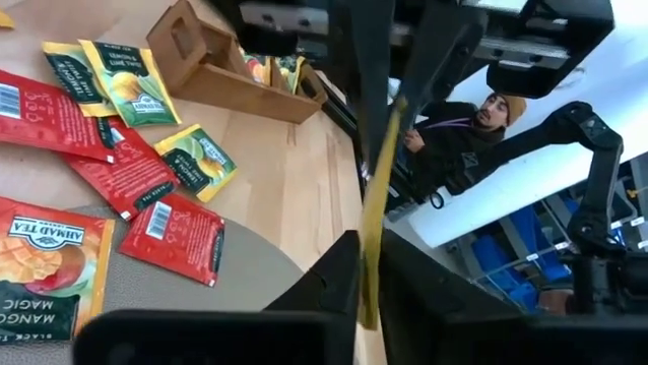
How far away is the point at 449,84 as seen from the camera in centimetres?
17.9

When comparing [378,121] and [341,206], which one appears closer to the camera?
[378,121]

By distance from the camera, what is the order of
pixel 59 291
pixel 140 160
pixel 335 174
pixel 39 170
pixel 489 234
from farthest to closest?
pixel 489 234, pixel 335 174, pixel 140 160, pixel 39 170, pixel 59 291

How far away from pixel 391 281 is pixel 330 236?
36.7 cm

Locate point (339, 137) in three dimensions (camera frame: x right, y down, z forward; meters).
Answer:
(0.032, -0.090, 0.663)

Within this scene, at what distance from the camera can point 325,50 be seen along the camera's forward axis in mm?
185

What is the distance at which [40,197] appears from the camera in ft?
0.650

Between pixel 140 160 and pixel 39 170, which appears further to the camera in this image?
pixel 140 160

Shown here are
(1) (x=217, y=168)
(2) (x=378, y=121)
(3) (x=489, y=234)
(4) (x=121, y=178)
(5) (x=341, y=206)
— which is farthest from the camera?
(3) (x=489, y=234)

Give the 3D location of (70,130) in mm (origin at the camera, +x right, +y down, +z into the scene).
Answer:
(-171, -35, 222)

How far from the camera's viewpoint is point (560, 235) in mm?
3126

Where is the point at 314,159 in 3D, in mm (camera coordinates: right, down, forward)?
(-15, -37, 521)

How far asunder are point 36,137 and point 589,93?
3.241 metres

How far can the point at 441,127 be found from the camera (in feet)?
4.121

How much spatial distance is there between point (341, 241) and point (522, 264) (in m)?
3.824

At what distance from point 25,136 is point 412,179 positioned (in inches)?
29.78

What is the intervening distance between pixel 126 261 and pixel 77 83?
141mm

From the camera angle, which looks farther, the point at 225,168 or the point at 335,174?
the point at 335,174

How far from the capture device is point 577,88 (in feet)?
8.130

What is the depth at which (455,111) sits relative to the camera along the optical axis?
127.0 centimetres

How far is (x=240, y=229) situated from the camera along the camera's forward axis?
1.034 ft

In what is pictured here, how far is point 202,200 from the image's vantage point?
0.294 meters

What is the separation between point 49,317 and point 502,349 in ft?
0.706
